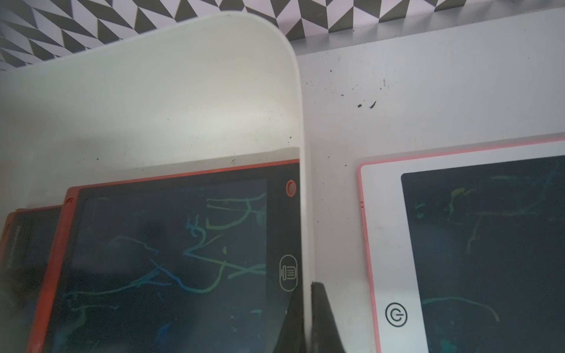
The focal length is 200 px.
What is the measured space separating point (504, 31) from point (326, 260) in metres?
0.228

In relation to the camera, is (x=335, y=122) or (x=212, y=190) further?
(x=335, y=122)

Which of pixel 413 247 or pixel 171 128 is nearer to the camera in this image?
pixel 413 247

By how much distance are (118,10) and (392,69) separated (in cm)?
26.1

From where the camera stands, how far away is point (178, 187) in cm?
14.1

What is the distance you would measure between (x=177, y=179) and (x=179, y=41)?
81mm

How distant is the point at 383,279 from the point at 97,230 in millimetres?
209

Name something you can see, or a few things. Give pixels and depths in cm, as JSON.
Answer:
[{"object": "cream-white plastic storage box", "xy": [214, 76], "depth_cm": 12.8}]

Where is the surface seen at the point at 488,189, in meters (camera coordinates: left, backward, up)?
(-0.132, -0.131, -0.005)

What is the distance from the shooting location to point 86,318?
13.4 cm

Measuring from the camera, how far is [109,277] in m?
0.137

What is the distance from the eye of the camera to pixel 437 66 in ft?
0.550

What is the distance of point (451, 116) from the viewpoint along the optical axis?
0.499ft

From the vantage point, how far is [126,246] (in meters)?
0.140

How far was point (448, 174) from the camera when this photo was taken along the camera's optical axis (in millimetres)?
139

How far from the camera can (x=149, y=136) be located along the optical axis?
0.524 ft

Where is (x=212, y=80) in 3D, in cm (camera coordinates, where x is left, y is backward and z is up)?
(5.1, -13.0, 6.2)

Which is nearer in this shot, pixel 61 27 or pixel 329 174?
pixel 329 174
